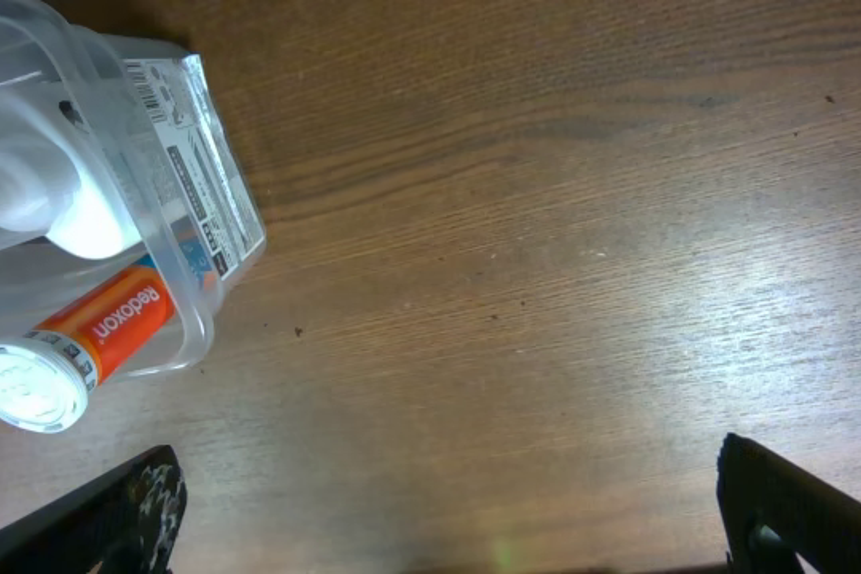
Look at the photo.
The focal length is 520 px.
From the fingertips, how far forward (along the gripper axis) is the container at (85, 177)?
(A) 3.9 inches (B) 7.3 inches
(A)
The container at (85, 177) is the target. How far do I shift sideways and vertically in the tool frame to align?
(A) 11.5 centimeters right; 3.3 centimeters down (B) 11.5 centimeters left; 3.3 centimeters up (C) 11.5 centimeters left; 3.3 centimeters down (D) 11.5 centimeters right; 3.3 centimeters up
(B)
